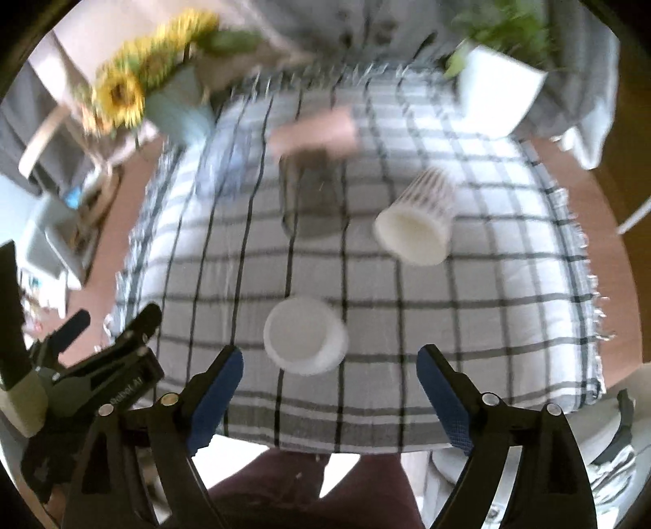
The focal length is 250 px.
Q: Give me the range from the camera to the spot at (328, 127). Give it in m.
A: 0.258 m.
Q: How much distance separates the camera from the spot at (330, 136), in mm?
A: 262 mm.
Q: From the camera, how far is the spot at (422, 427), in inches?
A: 7.9 in.
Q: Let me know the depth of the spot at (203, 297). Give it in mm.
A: 281 mm.
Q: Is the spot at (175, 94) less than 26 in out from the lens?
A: Yep.
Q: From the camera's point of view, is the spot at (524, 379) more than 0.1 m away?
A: Yep.
